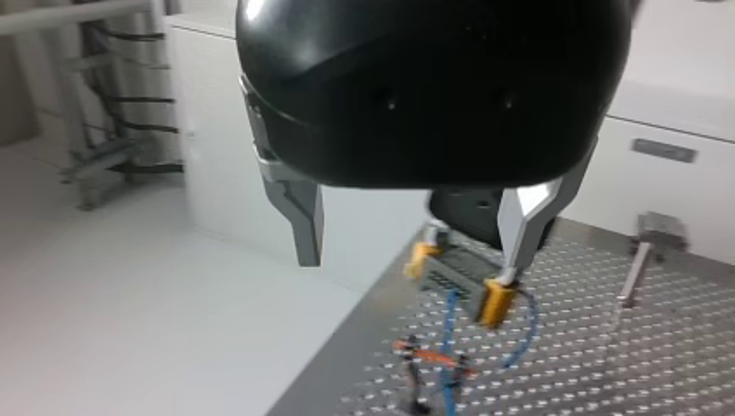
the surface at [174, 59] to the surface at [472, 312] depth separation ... 1.24 m.
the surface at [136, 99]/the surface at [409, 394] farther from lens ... The surface at [136, 99].
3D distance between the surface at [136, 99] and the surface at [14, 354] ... 0.99 m.
